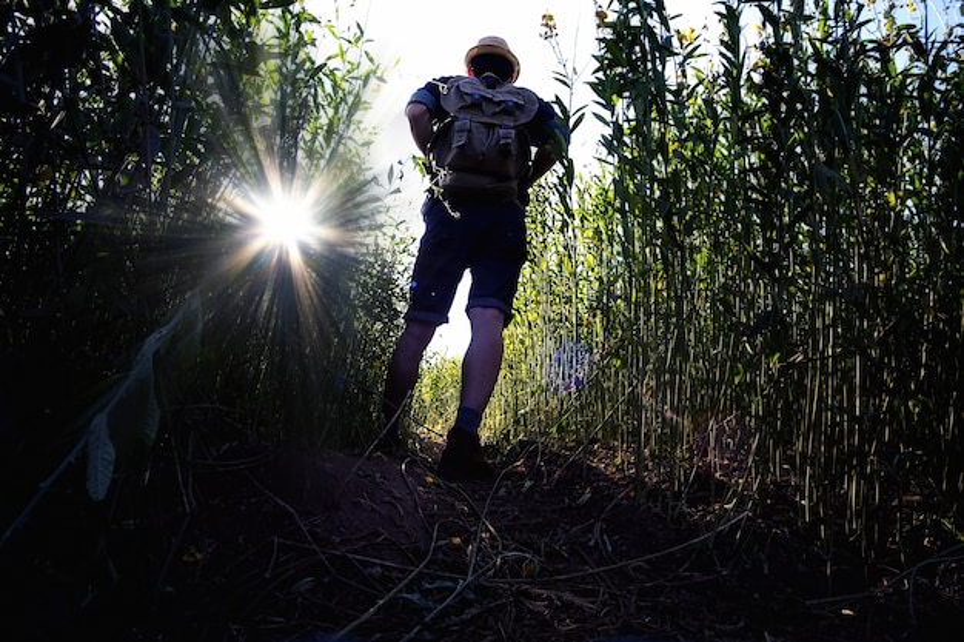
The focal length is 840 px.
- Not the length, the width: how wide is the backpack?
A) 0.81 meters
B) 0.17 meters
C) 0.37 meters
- C
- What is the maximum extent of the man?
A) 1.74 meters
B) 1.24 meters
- A
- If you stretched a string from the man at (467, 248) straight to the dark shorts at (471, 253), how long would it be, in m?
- 0.05 meters
